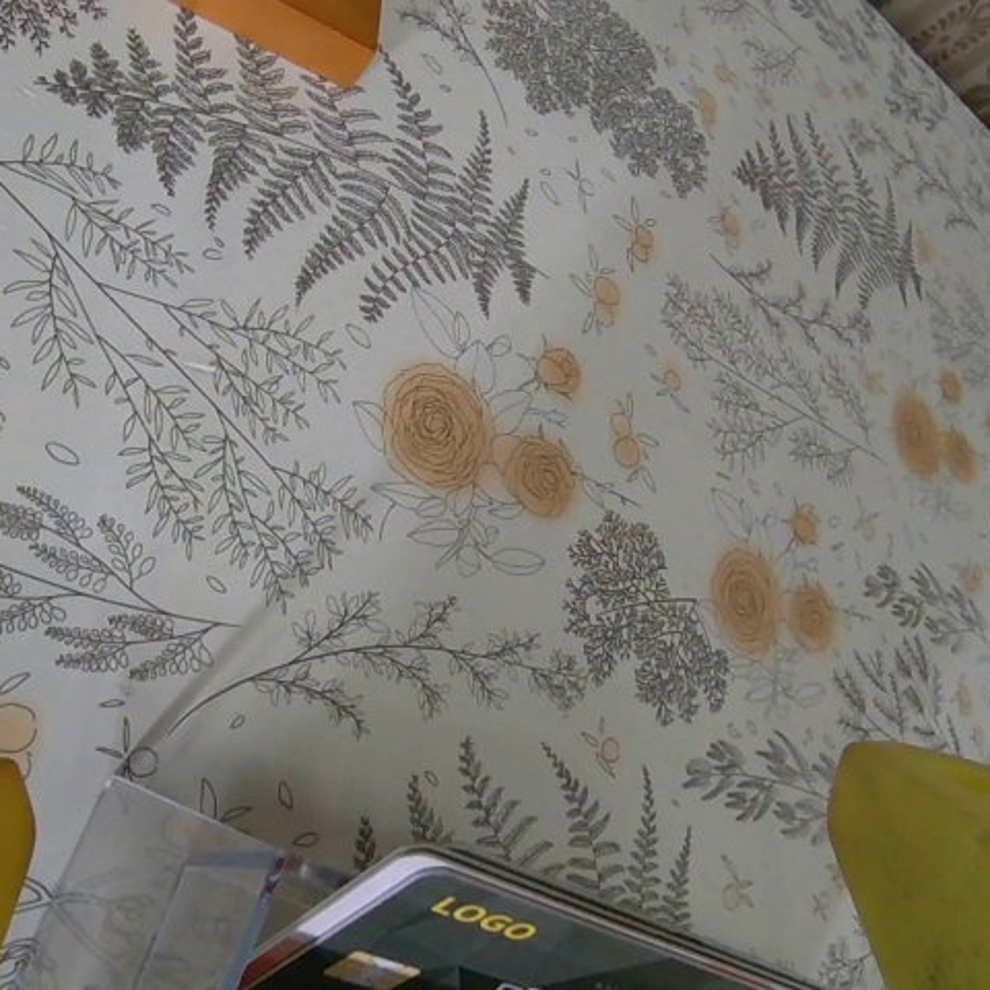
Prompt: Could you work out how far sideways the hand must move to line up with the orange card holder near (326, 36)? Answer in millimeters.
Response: Looks like 28 millimeters left.

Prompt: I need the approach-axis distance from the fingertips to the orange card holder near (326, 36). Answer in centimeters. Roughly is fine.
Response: The orange card holder near (326, 36) is 20 centimeters ahead.

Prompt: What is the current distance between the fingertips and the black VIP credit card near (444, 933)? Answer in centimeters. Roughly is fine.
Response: I'd put it at 2 centimeters.

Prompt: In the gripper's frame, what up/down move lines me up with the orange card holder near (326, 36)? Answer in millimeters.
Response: The up/down move of the end effector in its own frame that lines it up with the orange card holder near (326, 36) is 91 millimeters up.

